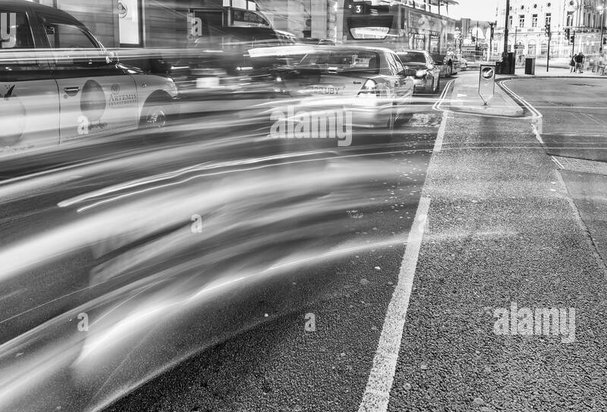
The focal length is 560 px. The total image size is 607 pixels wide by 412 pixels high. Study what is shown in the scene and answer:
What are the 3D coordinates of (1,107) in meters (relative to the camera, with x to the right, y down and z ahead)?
(-3.07, -1.00, 5.68)

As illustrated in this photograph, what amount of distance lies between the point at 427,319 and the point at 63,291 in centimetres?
243

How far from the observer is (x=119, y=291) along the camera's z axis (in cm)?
388

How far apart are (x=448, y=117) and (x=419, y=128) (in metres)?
2.30

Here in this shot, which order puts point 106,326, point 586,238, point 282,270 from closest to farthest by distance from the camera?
1. point 106,326
2. point 282,270
3. point 586,238

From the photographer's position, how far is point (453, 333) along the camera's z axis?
335cm

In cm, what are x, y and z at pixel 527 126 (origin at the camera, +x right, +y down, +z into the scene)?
(518, -186, 1283)

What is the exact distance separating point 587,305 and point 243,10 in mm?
15100

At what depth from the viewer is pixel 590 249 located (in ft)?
15.8

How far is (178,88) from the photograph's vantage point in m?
9.59

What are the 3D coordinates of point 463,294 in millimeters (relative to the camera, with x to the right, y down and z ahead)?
(1093, 600, 3879)

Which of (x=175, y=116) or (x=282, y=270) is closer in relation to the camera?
(x=282, y=270)

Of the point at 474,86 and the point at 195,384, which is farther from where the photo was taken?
the point at 474,86

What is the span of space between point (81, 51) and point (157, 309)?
4402 mm

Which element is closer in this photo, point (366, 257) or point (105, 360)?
point (105, 360)

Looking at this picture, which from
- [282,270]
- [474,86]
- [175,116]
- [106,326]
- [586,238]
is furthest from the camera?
[474,86]

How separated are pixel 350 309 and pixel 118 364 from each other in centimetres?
141

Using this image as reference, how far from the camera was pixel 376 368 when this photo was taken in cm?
297

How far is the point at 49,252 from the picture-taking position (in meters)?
4.62

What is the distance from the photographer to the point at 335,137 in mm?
9539

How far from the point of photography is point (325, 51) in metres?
11.0

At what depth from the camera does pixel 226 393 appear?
275 cm

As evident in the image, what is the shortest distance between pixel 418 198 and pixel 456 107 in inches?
418
